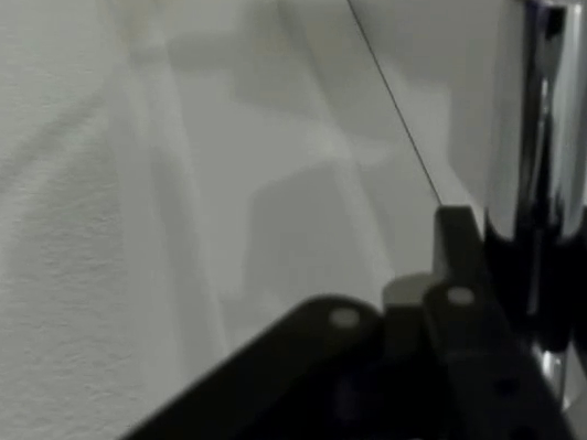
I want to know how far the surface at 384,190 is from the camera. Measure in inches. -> 12.2
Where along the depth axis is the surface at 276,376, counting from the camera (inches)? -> 4.3
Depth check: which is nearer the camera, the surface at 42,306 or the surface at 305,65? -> surface at 305,65
